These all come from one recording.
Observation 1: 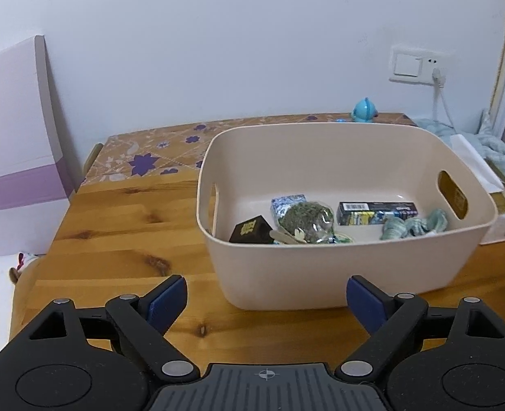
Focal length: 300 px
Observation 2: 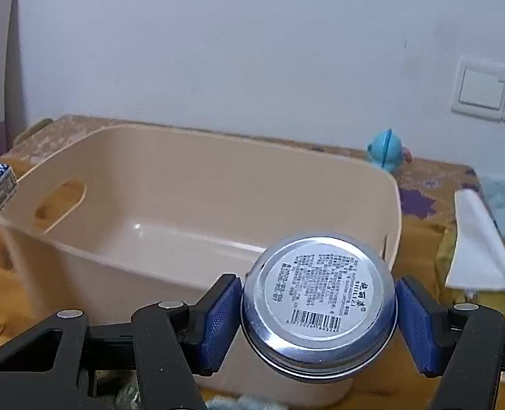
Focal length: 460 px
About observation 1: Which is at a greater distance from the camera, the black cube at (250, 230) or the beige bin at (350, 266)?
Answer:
In terms of distance to the camera, between the black cube at (250, 230) and the beige bin at (350, 266) the larger belongs to the black cube.
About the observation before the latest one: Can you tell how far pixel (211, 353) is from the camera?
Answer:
Pixel (211, 353) lies at roughly 27.0 cm from the camera.
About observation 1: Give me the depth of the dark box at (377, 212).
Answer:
The camera depth at the dark box at (377, 212) is 37.2 cm.
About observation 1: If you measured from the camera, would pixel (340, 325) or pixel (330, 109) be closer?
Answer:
Looking at pixel (340, 325) and pixel (330, 109), the camera sits closer to pixel (340, 325).
